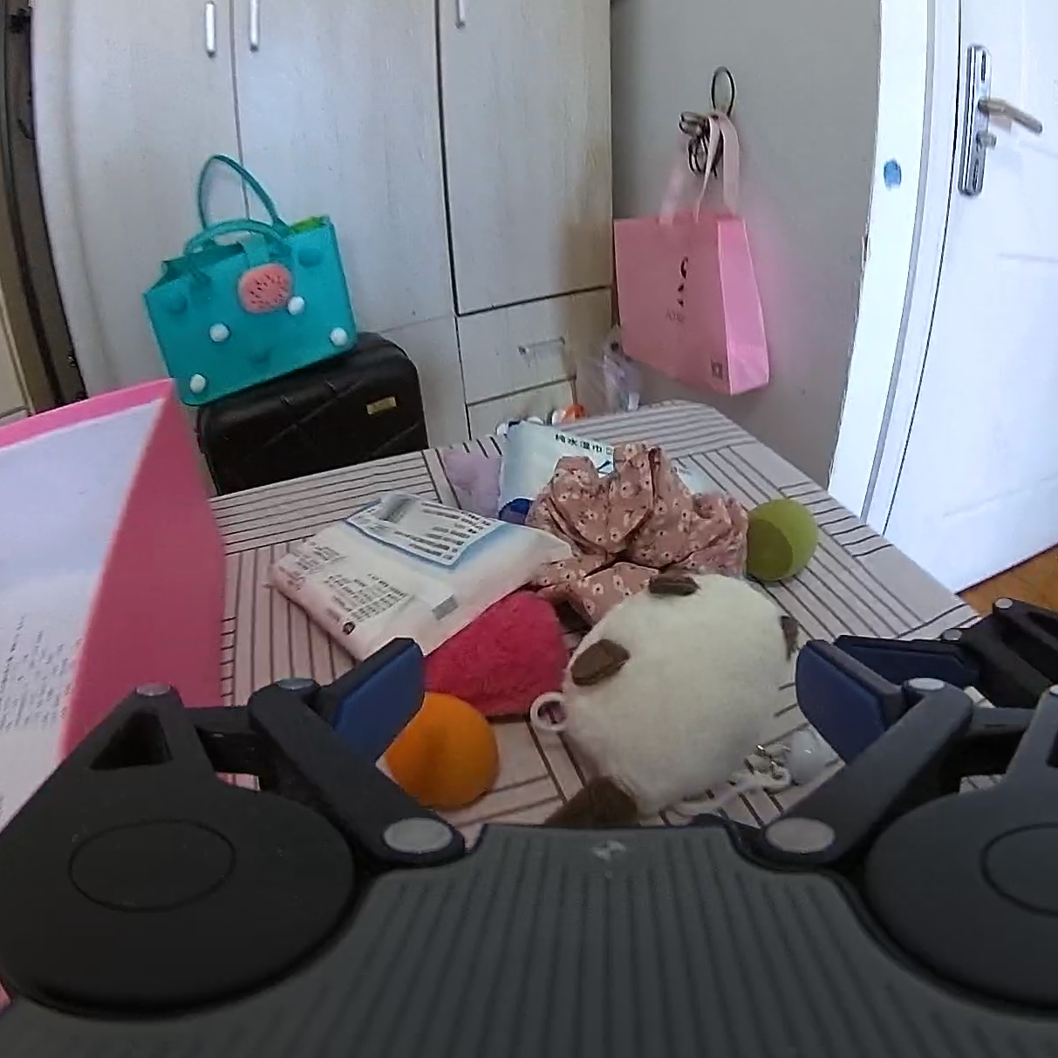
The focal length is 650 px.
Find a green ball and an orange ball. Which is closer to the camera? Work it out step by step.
Green ball: pixel (781, 539), depth ≈ 30.8 cm
Orange ball: pixel (445, 748), depth ≈ 20.5 cm
Compare the depths: 20.5 < 30.8
Closer to the camera: orange ball
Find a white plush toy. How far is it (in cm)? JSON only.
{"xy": [680, 683], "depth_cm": 19.4}
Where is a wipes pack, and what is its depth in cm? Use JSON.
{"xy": [410, 569], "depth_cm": 26.8}
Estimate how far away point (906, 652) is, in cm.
20.0
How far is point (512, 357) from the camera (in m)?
1.278
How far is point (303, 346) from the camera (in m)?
0.872
